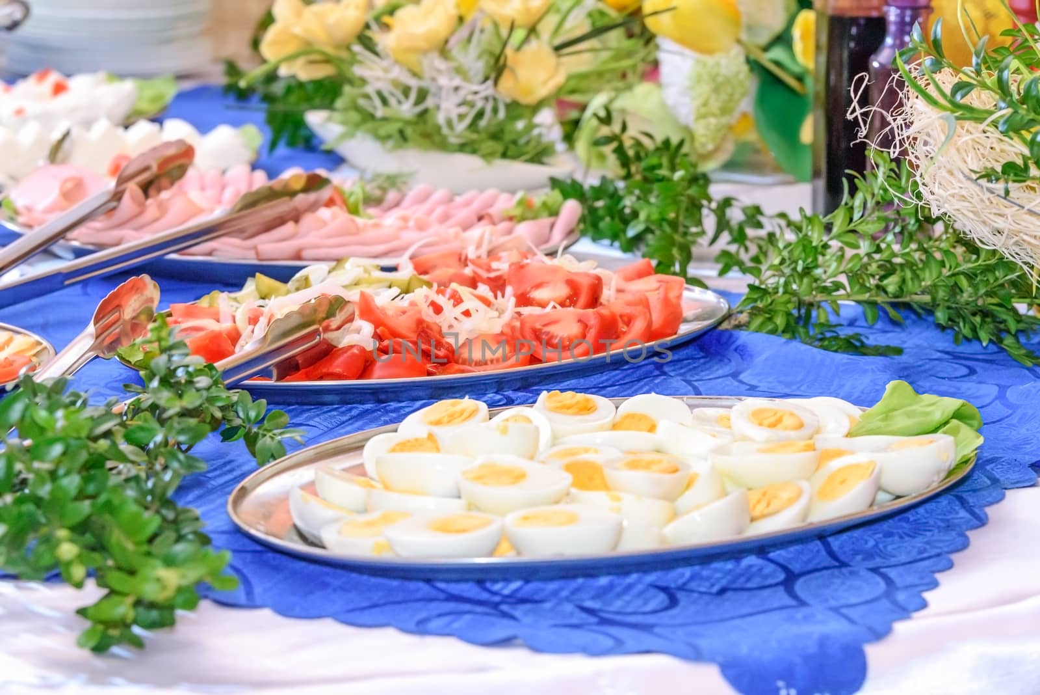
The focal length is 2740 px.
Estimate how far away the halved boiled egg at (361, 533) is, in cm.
136.0
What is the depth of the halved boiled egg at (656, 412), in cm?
148.8
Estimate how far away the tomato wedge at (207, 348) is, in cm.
162.6
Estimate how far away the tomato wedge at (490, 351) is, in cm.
165.4
